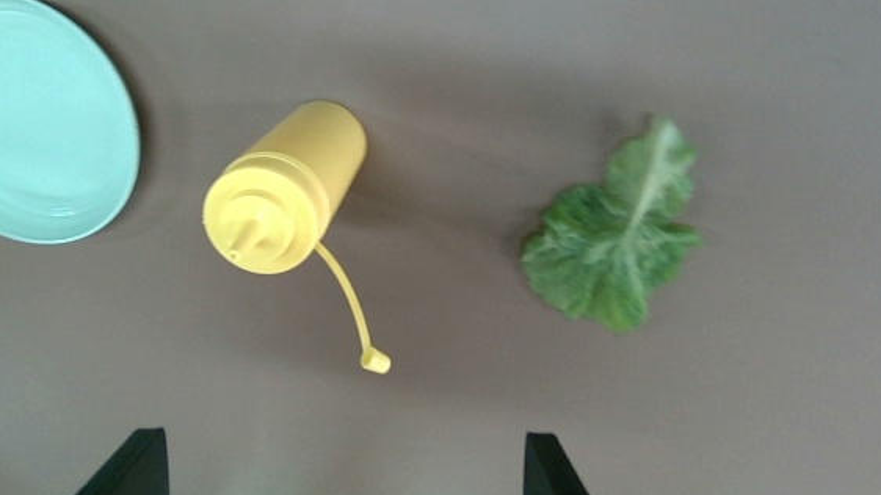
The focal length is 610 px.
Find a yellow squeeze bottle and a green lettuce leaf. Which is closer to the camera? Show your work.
Yellow squeeze bottle: pixel (271, 204), depth ≈ 30.6 cm
Green lettuce leaf: pixel (605, 246), depth ≈ 45.4 cm
Comparison: 30.6 < 45.4
Closer: yellow squeeze bottle
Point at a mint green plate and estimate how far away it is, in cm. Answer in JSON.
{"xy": [10, 107], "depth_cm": 47.9}
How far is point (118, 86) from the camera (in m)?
0.449
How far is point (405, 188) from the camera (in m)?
0.475
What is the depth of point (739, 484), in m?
0.548
